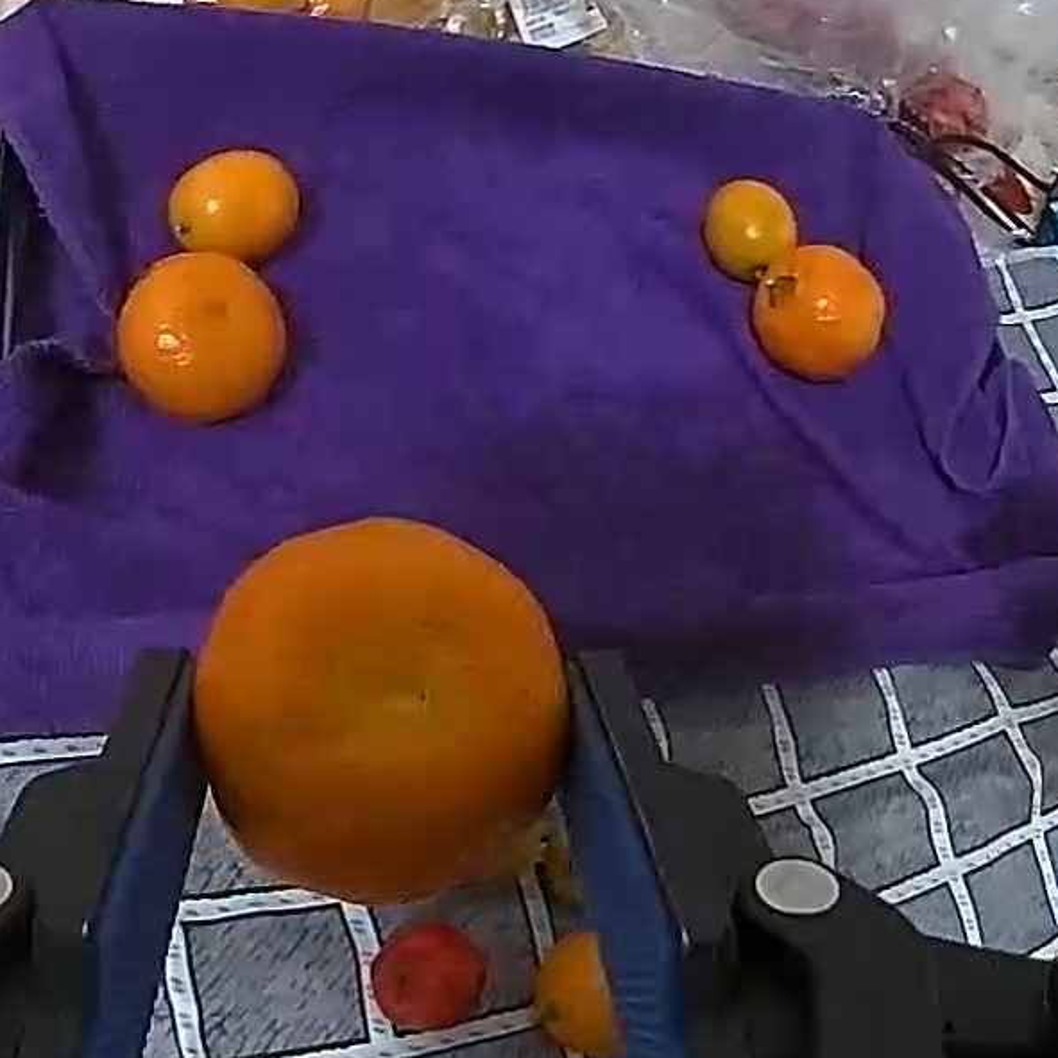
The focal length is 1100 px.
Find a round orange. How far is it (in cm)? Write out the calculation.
Pixel: (203, 332)
Opposite edges: (117, 337), (285, 337)
Size in pixels = 285 - 117 = 168 px
True size: about 4.1 cm
Depth = focal length * true size / size in pixels = 1100 * 4.1 / 168 = 26.8 cm
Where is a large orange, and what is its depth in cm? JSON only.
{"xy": [382, 679], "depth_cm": 10.4}
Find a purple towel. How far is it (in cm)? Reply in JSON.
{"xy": [521, 357], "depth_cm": 31.9}
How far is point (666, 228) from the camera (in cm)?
37.0
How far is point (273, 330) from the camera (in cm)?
26.9
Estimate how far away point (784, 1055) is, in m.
0.065
